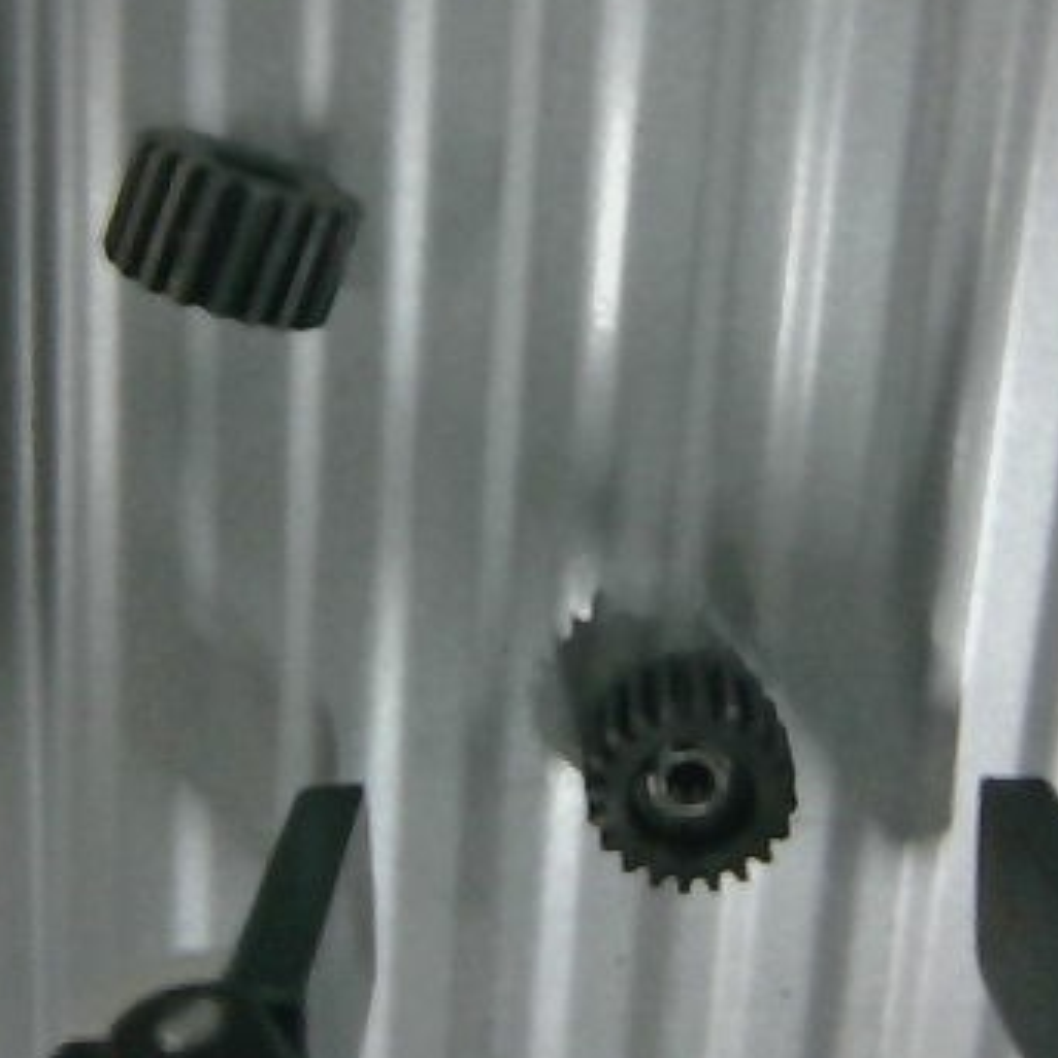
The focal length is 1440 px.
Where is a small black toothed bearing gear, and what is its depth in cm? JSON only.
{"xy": [691, 781], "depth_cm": 15.0}
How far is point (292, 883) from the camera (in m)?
0.131
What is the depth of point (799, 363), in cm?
14.8
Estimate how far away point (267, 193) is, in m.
0.123
